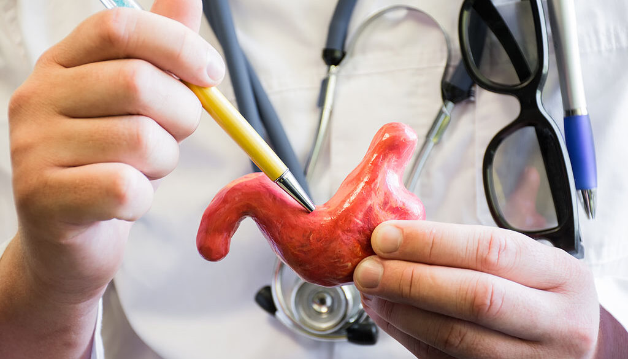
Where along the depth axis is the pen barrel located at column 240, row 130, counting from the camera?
0.232m
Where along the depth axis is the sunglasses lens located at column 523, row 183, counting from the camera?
0.319m
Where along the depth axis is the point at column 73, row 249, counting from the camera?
0.254m
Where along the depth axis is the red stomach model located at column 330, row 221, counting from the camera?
0.249m
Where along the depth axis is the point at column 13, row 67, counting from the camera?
0.366m
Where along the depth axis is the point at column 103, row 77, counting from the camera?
0.228m
